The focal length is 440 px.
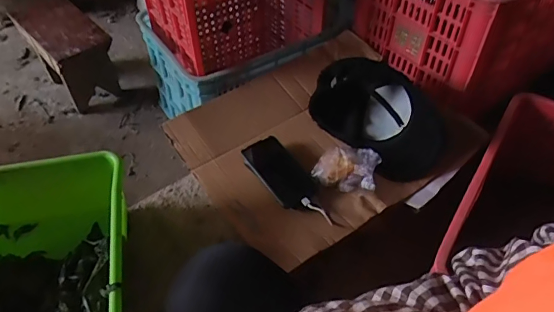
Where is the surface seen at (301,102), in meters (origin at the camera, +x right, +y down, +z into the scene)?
(0.056, -0.121, 0.992)

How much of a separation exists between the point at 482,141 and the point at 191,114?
0.626 m

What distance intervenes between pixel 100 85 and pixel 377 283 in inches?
38.64

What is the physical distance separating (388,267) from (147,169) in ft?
2.261

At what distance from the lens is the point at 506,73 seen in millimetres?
949

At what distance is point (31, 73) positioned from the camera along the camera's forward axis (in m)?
1.521

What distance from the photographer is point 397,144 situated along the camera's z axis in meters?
0.893

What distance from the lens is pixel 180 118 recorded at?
0.950 meters

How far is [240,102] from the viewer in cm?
101.5

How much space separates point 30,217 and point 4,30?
4.141 feet

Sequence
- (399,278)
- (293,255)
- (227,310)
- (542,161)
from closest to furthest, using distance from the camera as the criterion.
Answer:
(227,310) < (293,255) < (399,278) < (542,161)

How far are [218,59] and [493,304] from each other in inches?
50.09

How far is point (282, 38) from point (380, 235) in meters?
0.723

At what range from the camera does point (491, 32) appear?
0.793 metres

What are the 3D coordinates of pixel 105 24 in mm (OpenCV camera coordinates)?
(-660, -508, 1699)

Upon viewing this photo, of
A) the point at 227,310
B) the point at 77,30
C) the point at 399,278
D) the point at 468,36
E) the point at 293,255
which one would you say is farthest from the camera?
the point at 77,30

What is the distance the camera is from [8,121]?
134.8 cm

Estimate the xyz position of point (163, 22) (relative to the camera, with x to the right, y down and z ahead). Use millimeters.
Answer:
(-282, -332, 1097)

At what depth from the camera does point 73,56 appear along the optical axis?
1176mm

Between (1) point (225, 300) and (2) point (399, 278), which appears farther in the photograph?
(2) point (399, 278)

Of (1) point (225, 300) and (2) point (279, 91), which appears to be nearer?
(1) point (225, 300)

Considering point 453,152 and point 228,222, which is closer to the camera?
point 228,222

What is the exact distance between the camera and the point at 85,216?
0.790 metres
